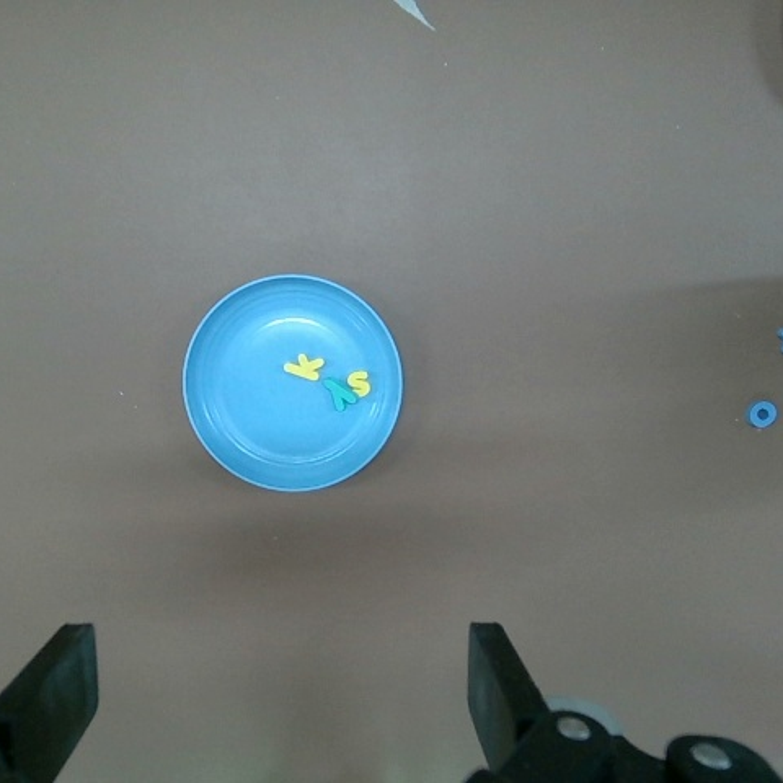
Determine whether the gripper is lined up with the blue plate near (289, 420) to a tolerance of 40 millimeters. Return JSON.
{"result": true}
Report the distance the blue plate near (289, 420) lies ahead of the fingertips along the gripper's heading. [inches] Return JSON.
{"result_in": 16.8}
